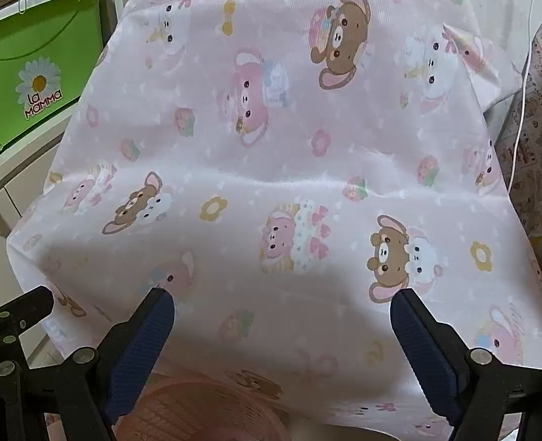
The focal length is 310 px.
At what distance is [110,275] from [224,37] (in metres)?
0.245

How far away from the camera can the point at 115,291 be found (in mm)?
237

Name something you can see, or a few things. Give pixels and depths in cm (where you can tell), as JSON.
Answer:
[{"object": "pink mesh waste basket", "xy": [162, 415]}, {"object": "pink bear-print cloth", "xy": [283, 180], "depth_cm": 32.3}]

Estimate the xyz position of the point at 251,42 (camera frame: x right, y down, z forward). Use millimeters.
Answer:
(-19, -164, 256)

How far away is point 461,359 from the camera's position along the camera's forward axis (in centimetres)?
6.8

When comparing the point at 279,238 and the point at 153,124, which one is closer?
the point at 279,238

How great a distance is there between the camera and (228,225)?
29.0 centimetres

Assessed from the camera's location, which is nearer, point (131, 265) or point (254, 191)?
point (131, 265)

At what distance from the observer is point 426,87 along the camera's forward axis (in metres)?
0.246

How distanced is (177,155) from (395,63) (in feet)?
0.824

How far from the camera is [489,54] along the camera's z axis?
0.822 feet

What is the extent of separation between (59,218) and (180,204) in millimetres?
161

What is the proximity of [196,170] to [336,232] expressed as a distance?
17.1 cm

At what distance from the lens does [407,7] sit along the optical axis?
0.209 meters

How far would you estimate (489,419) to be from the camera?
45 millimetres

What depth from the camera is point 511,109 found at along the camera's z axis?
0.345 metres

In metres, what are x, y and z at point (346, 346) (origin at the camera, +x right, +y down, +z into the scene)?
(0.050, 0.086, 0.195)

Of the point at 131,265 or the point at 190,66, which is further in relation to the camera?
the point at 190,66
